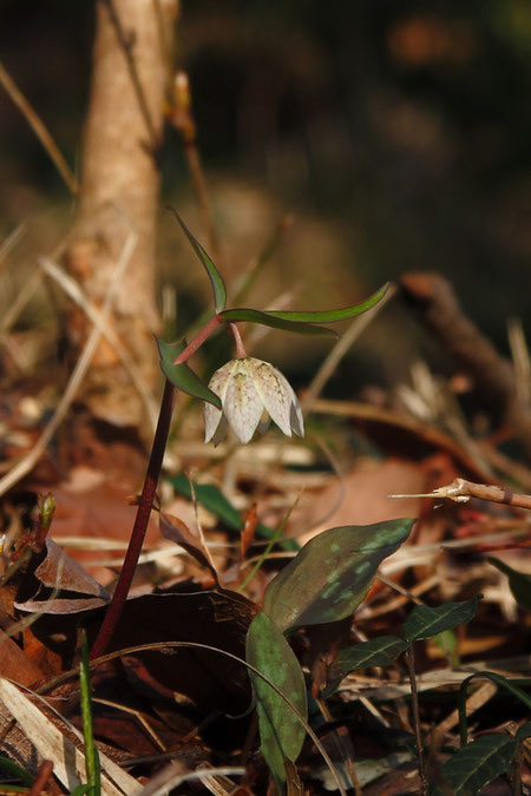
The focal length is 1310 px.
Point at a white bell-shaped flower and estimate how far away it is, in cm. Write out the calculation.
Position in the image: (251, 401)
Edges: (205, 402), (297, 400)
Size in the image = sqrt((297 - 205)**2 + (402 - 400)**2) = 92 px
Actual size ~ 1.9 cm
Depth = focal length * actual size / size in the image = 1310 * 1.9 / 92 = 27.1 cm
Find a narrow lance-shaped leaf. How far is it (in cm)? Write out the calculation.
Position in the image: (309, 315)
Edges: (228, 320), (382, 297)
Size in the image = sqrt((382 - 228)**2 + (320 - 297)**2) = 156 px
Actual size ~ 3.1 cm
Depth = focal length * actual size / size in the image = 1310 * 3.1 / 156 = 26.0 cm
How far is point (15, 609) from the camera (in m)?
0.28
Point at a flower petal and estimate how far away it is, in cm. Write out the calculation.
Position in the image: (211, 410)
Edges: (209, 441), (227, 362)
Size in the image = sqrt((227 - 209)**2 + (441 - 362)**2) = 81 px
Actual size ~ 1.7 cm
Depth = focal length * actual size / size in the image = 1310 * 1.7 / 81 = 27.5 cm
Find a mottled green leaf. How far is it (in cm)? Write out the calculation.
Position in the image: (332, 573)
Edges: (271, 617), (413, 520)
Size in the image = sqrt((413 - 271)**2 + (617 - 520)**2) = 172 px
Actual size ~ 3.6 cm
Depth = focal length * actual size / size in the image = 1310 * 3.6 / 172 = 27.4 cm
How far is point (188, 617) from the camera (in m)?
0.28
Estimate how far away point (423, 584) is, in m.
0.37
